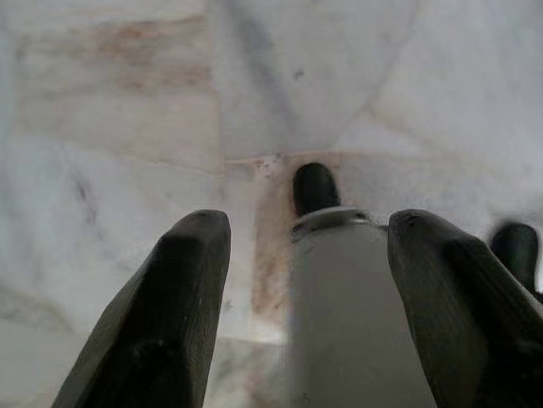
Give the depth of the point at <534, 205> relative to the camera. 60.4 centimetres
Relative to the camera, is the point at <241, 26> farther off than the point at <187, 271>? Yes
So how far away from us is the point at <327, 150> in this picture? 62.0 centimetres
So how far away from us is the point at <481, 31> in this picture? 58.9 centimetres
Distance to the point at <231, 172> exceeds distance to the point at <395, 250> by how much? 53.8 centimetres
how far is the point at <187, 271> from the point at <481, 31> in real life 68.9 centimetres
